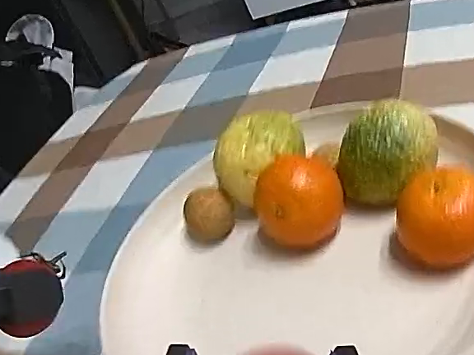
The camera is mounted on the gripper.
Operator: What's the minimum gripper opening that fits around the yellow fruit at <206, 211>?
Robot: 2.6 cm.
Operator: Please compute the straight-line distance between the yellow fruit at <206, 211> and the cream plate at <238, 297>.
Robot: 5.0 cm.
Operator: Between the green fruit at <389, 141> and the yellow fruit at <206, 211>, which is further from where the shot was taken?
Robot: The yellow fruit.
